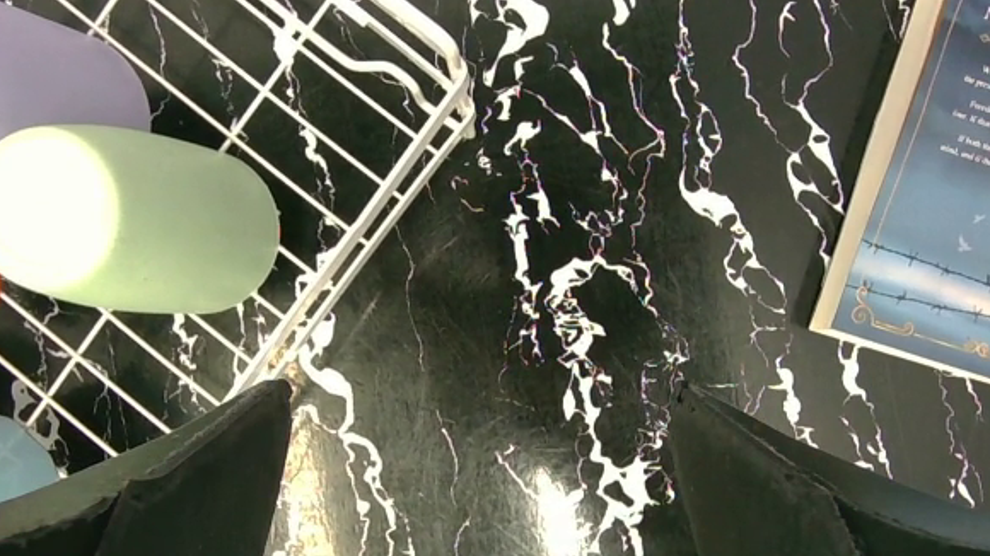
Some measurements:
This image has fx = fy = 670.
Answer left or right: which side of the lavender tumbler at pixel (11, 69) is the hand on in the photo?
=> right
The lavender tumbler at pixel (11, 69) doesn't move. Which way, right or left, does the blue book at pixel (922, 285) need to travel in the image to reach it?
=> left
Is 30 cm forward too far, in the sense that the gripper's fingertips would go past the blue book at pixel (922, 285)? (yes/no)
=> yes
